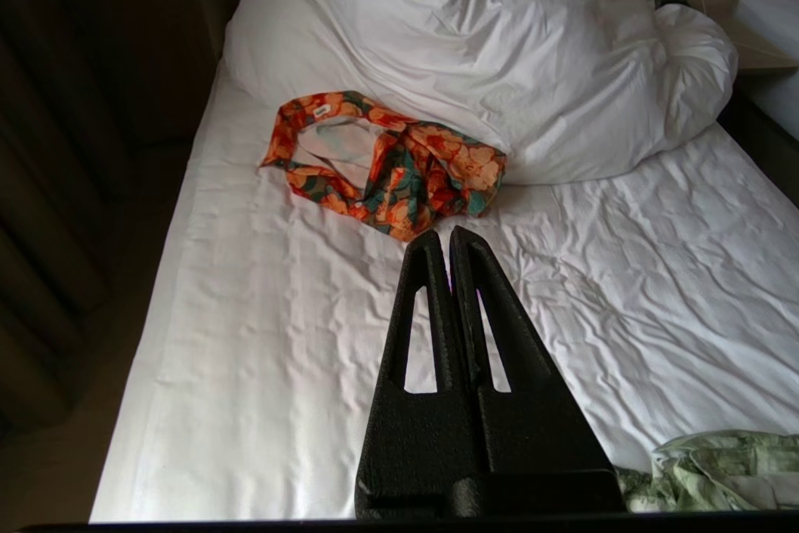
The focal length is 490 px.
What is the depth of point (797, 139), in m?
1.505
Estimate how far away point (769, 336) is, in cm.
70.9
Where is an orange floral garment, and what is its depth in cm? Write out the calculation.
Pixel: (436, 171)
Endpoints: (358, 219), (403, 115)
Apparent size = √((403 - 358)² + (219 - 115)²) = 113 px
Real size ≈ 20.0 cm
Depth = focal length · real size / apparent size = 490 · 20.0 / 113 = 86.7 cm
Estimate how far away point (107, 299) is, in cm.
142.5
